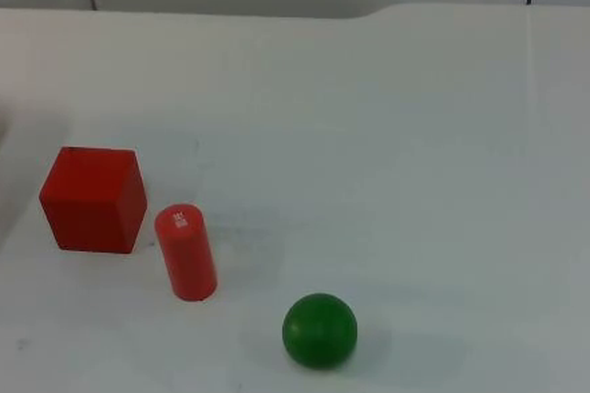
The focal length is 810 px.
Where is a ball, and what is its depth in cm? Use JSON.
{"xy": [319, 328], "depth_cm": 44.4}
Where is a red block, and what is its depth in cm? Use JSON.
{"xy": [92, 191], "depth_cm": 50.1}
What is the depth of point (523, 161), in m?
0.571
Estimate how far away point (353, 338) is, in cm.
45.3
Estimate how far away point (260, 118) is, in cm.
61.8
